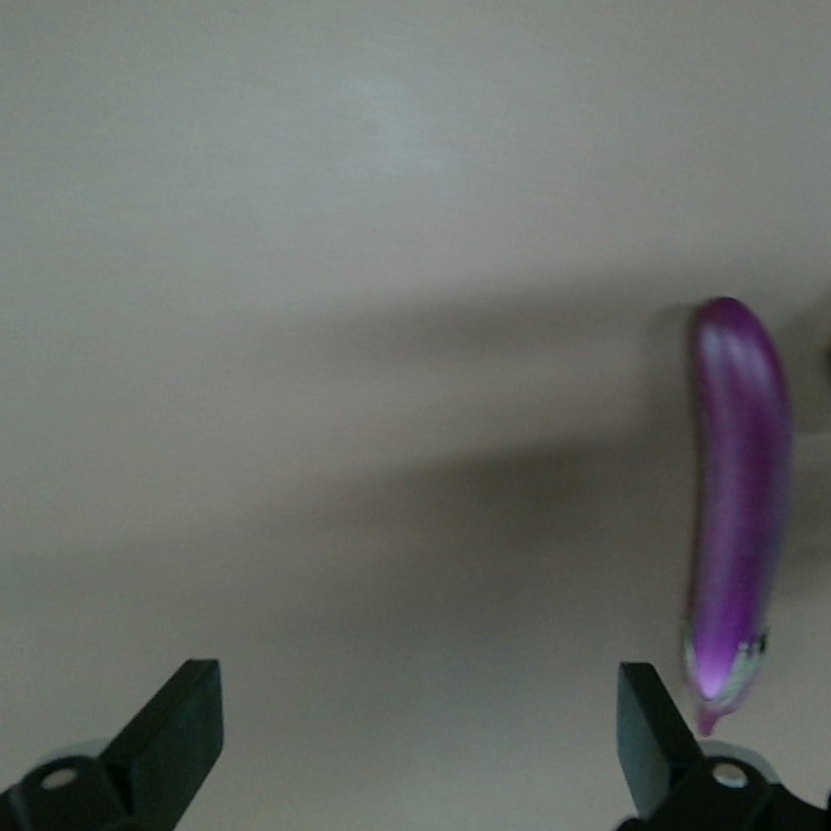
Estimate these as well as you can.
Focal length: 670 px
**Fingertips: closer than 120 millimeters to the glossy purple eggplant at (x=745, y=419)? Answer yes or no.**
No

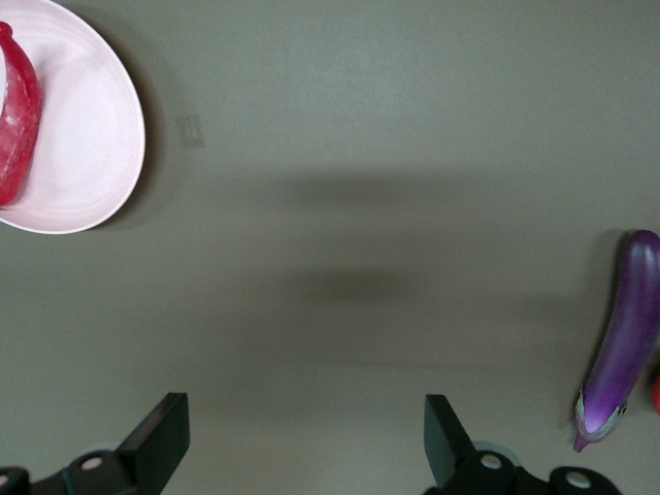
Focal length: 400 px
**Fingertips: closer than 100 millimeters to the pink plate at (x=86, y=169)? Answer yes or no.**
No

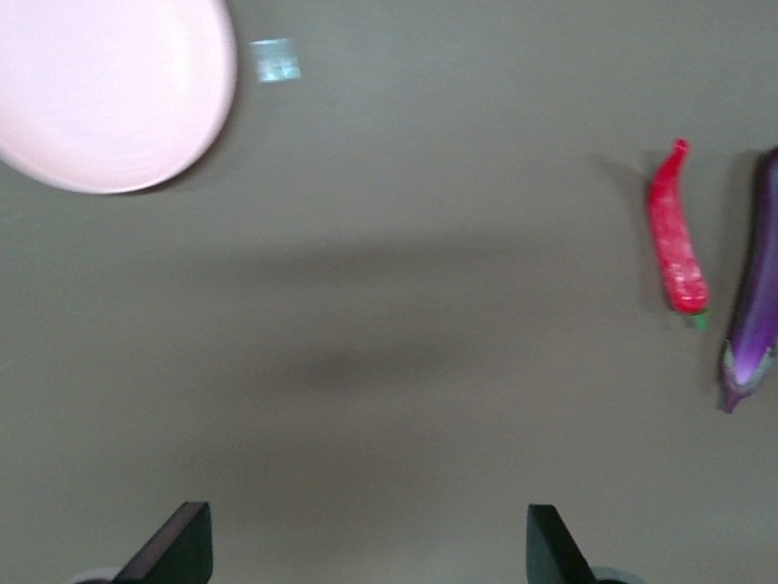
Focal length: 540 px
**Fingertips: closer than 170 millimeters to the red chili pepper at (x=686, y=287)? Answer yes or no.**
No

